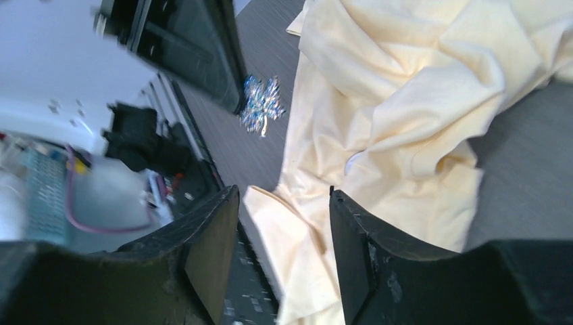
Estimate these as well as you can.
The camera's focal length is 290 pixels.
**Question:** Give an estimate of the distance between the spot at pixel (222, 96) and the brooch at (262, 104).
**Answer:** About 2.9 cm

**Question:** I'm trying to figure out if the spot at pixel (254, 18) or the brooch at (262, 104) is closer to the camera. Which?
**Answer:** The brooch at (262, 104)

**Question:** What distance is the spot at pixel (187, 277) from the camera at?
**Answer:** About 7.1 cm

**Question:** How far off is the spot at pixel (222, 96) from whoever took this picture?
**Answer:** About 19.4 cm

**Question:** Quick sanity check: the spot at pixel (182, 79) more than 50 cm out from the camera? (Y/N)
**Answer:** N

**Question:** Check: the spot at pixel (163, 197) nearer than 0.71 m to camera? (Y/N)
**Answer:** Y

